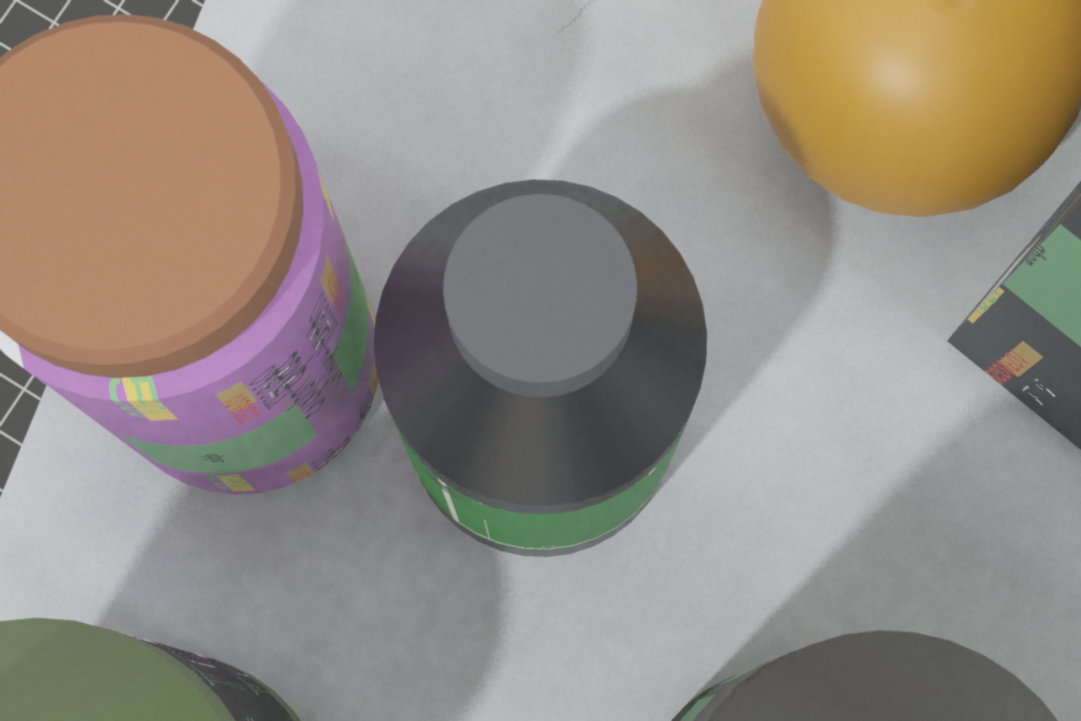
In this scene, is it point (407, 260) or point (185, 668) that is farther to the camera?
point (407, 260)

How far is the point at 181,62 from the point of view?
30.8 centimetres

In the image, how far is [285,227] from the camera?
0.304m

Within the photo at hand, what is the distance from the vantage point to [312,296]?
328mm

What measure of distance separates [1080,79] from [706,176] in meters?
0.086

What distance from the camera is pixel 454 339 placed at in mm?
320

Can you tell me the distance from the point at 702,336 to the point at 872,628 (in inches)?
4.41

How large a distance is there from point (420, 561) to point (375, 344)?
97mm

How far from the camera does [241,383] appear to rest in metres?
0.329

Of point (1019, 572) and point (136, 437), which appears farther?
point (1019, 572)

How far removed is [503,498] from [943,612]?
0.132 meters

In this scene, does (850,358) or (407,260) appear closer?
(407,260)

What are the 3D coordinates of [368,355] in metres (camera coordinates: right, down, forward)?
(-0.035, -0.001, 0.411)

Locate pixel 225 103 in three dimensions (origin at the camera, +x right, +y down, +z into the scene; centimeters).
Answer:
(-4.8, -3.9, 30.6)

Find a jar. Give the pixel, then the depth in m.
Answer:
(177, 255), 0.302 m

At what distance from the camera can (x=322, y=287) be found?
33.4 centimetres

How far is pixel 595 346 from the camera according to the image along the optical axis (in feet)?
1.016

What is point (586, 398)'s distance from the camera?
327mm
